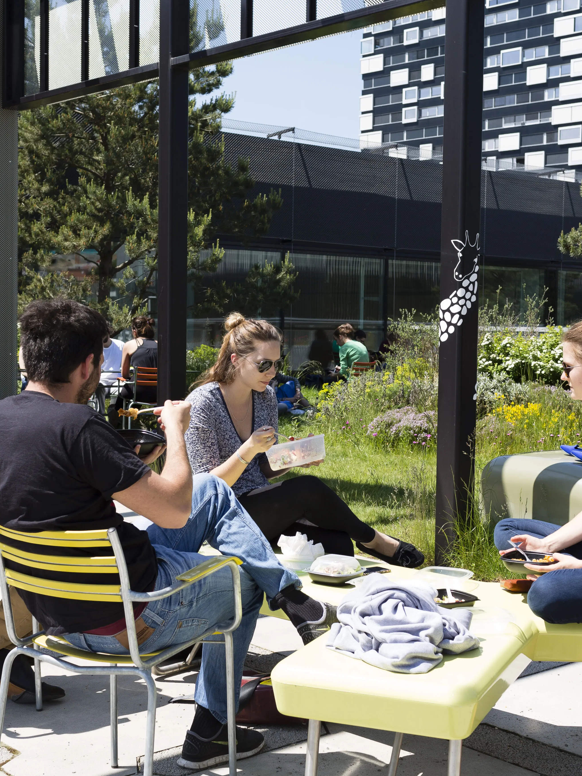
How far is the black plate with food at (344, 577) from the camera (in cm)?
345.1
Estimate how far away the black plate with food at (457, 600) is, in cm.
307.0
